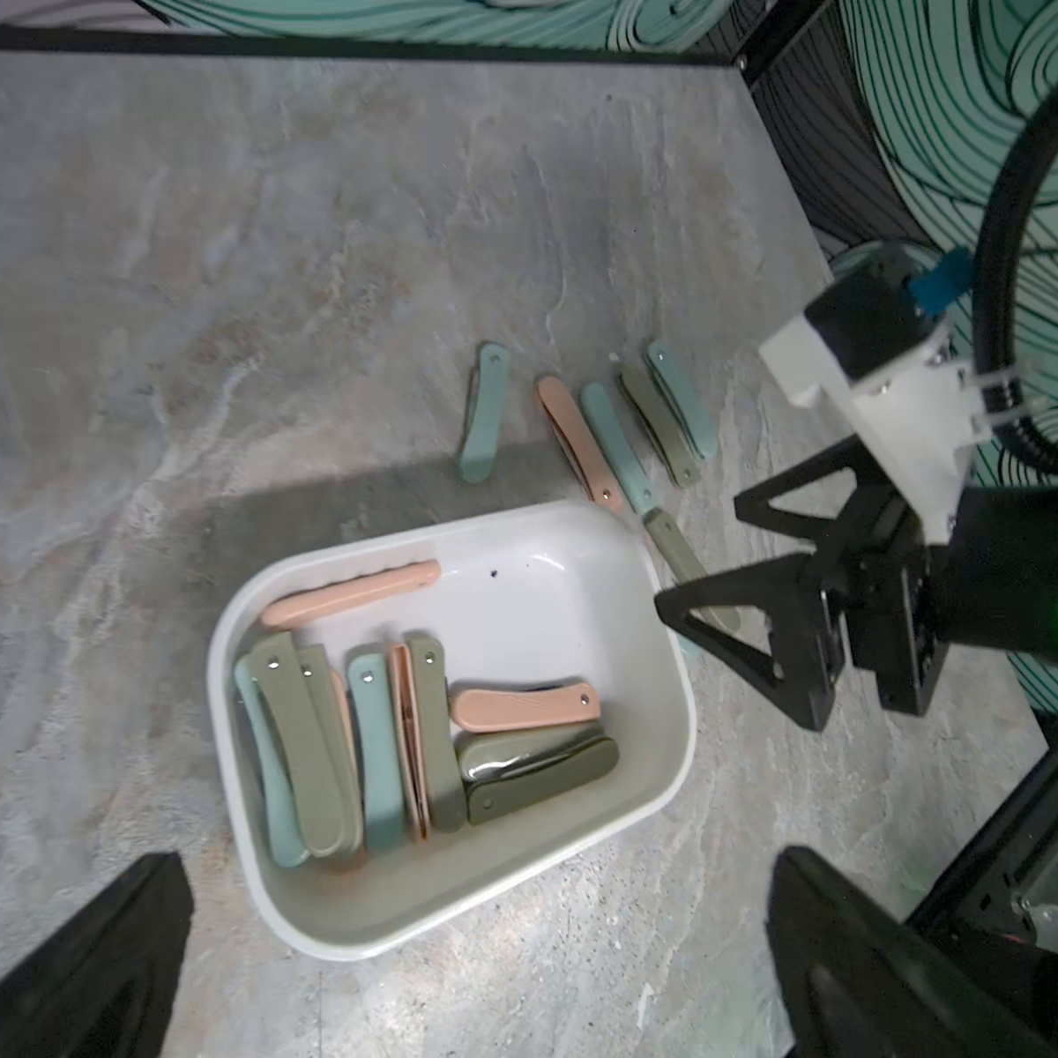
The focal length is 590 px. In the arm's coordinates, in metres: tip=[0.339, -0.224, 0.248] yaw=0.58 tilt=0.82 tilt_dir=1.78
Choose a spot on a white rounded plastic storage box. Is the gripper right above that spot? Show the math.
White rounded plastic storage box: at (539, 604)
Going straight down, the gripper lands at: (310, 776)
Gap right in the picture: about 0.142 m
Gap up in the picture: about 0.092 m
Picture right, in the arm's axes = (cos(yaw), sin(yaw)) = (cos(0.58), sin(0.58)) = (0.836, 0.548)
Picture up, in the arm's axes = (-sin(yaw), cos(yaw)) = (-0.548, 0.836)
Move = gap right * picture right + gap up * picture up = 0.142 * (0.836, 0.548) + 0.092 * (-0.548, 0.836) = (0.068, 0.155) m
Target = tip + move = (0.339, -0.224) + (0.068, 0.155) = (0.407, -0.069) m
Length of the move = sqrt(0.068^2 + 0.155^2) = 0.169 m
Lined up (within 0.02 m)? 0.169 >= 0.02, so no
